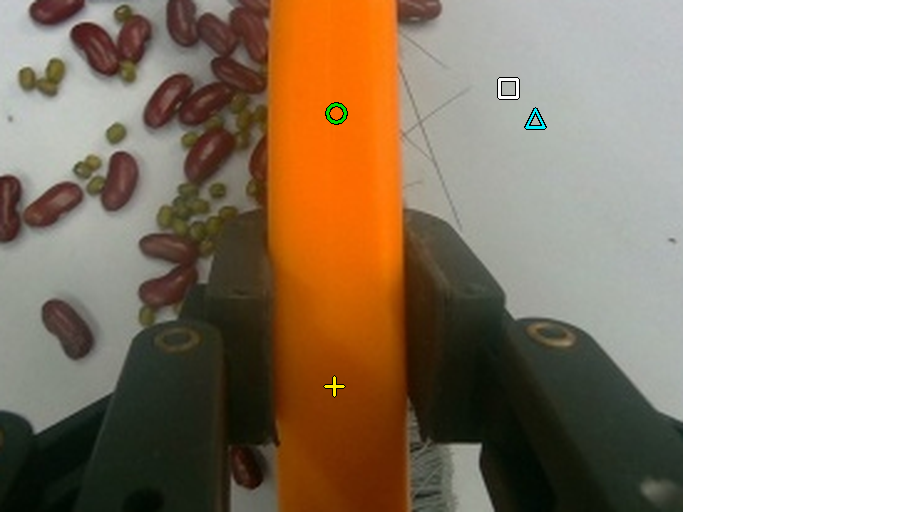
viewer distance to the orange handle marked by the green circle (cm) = 7.5
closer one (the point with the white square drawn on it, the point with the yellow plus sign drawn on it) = point with the yellow plus sign drawn on it
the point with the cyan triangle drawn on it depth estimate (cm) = 16.7
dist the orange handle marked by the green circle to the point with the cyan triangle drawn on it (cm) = 11.1
